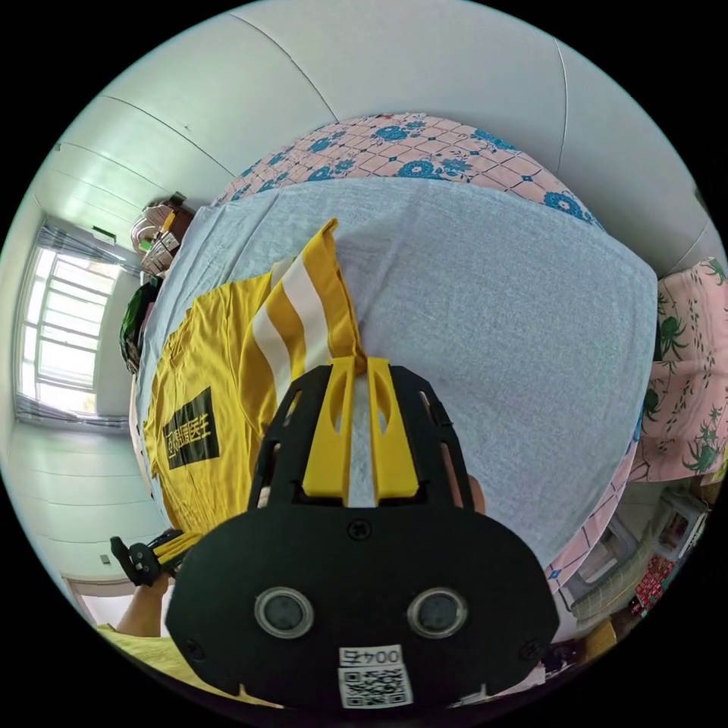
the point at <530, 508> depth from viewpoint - 12 centimeters
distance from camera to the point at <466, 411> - 16 centimeters
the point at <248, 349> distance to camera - 24 centimeters
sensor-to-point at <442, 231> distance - 18 centimeters
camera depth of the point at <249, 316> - 28 centimeters
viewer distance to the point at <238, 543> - 4 centimeters
